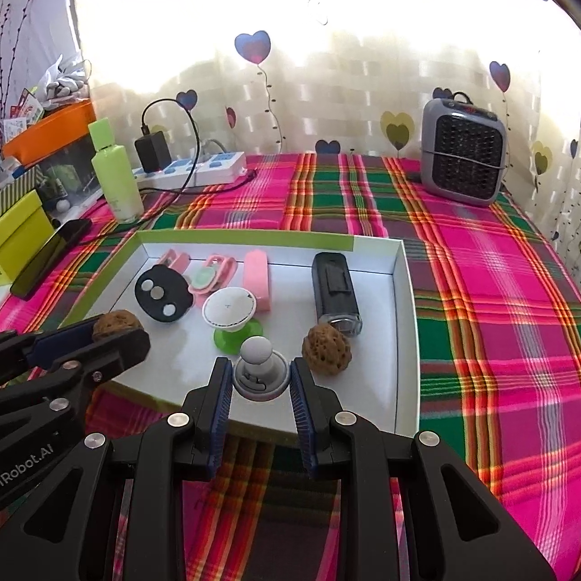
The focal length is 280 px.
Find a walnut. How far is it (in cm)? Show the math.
Position in the image: (326, 348)
Edges: (306, 336), (347, 367)
Size in the image = √((347 - 306)² + (367 - 336)²) = 51 px
Real size ≈ 2.9 cm
Depth = focal length × real size / size in the image = 280 × 2.9 / 51 = 15.9 cm
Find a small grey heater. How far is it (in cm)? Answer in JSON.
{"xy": [462, 138], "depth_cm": 22.1}
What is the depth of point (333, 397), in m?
0.091
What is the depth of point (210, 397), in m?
0.090
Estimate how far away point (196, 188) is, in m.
0.391
